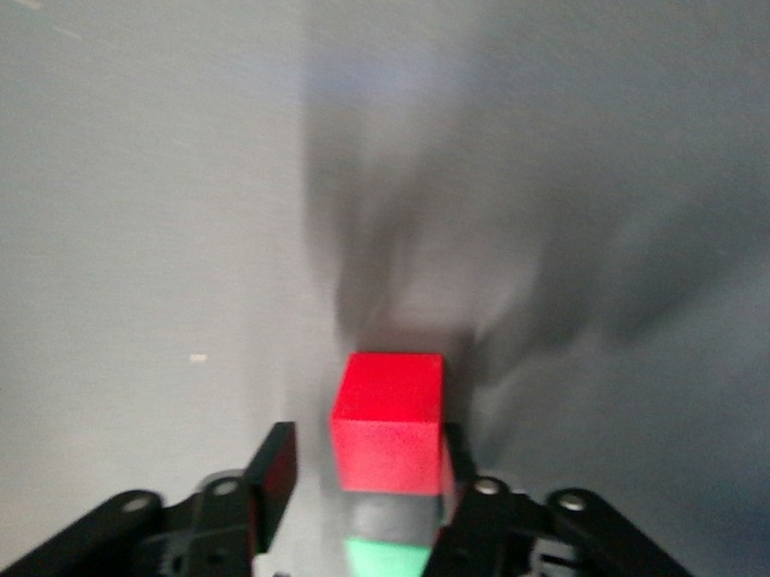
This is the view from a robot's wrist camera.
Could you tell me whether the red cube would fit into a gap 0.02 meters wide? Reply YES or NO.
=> NO
